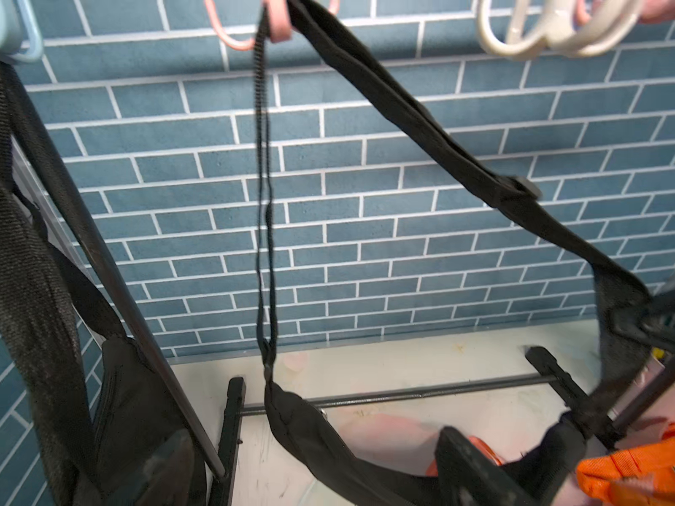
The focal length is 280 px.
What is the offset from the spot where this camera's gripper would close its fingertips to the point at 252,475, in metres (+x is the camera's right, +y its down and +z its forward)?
(-0.114, 0.241, 0.286)

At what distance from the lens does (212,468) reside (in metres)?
0.34

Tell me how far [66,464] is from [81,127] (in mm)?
408

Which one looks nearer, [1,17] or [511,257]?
[1,17]

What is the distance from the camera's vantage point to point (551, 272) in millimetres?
621

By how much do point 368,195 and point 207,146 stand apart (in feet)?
0.84

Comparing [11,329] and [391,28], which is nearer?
[11,329]

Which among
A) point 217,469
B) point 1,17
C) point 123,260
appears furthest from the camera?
point 123,260

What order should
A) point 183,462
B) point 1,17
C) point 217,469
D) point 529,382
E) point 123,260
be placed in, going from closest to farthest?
point 183,462 → point 1,17 → point 217,469 → point 123,260 → point 529,382

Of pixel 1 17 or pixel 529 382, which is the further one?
pixel 529 382

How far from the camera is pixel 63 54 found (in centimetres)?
33.4

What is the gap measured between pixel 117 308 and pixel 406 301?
0.50 m

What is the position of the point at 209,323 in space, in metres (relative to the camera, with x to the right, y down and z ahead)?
(-0.258, 0.133, 0.539)

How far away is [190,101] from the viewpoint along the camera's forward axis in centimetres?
38.0

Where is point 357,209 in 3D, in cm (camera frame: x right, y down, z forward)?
(2.9, -6.6, 48.2)

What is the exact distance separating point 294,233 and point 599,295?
0.39 meters

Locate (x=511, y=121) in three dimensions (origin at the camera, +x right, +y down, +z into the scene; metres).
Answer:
(0.258, -0.183, 0.461)

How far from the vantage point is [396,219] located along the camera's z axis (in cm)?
50.2

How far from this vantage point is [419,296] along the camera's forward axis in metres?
0.60

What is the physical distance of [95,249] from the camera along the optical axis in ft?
0.60

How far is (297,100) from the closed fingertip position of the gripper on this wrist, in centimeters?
40.1

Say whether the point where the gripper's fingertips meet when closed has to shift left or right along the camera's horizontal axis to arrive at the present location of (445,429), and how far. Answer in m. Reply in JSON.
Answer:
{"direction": "right", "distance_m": 0.042}

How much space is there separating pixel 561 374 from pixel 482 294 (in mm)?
178

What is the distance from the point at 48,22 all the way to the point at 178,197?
0.22 m

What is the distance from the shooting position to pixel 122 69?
1.151ft

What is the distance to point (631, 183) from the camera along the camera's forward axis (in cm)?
54.6

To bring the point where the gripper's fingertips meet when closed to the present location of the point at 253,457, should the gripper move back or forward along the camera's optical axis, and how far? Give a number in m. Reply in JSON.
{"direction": "forward", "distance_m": 0.305}
